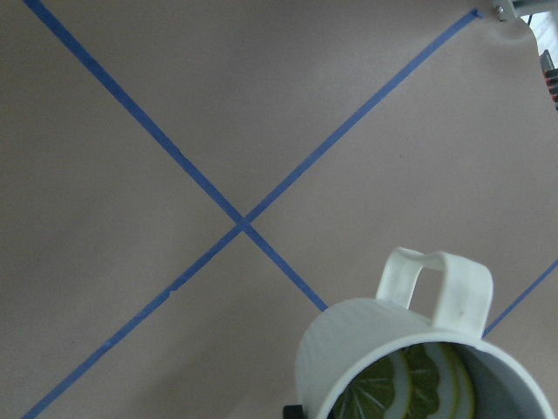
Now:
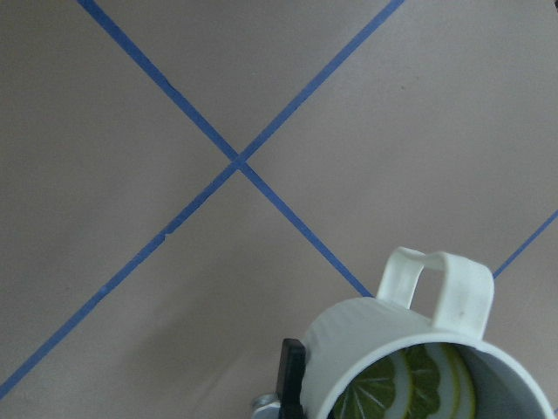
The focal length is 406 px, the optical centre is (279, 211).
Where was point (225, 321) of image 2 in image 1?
[223, 374]
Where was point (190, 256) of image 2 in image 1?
[192, 312]
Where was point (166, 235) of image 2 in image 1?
[171, 292]
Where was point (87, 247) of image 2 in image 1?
[95, 303]
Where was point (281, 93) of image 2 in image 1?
[285, 162]
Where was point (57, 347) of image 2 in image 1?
[60, 398]
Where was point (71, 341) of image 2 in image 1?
[73, 393]
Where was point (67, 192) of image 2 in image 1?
[79, 252]
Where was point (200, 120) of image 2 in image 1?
[209, 185]
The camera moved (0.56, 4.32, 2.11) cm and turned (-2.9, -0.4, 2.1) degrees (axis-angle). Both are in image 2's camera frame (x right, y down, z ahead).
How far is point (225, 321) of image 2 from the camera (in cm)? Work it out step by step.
Match in image 1: (223, 374)
Lens distortion: small
Without the rotation = (223, 374) rotated by (2.9, 0.4, -2.1) degrees = (232, 352)
Disparity in y = 352 - 321 = 31 px
Pixels from centre = 352 - 211 = 141 px
Depth = (focal length * move down - pixels from centre * move ahead) / disparity = (406 * 4.32 - 141 * 2.11) / 31 = (1753.92 - 297.51) / 31 = 1456.41 / 31 = 47.0 cm
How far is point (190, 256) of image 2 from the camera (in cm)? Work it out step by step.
Match in image 1: (192, 312)
Lens distortion: small
Without the rotation = (192, 312) rotated by (2.9, 0.4, -2.1) degrees = (199, 293)
Disparity in y = 293 - 256 = 37 px
Pixels from centre = 293 - 211 = 82 px
Depth = (focal length * move down - pixels from centre * move ahead) / disparity = (406 * 4.32 - 82 * 2.11) / 37 = (1753.92 - 173.02) / 37 = 1580.9 / 37 = 42.7 cm
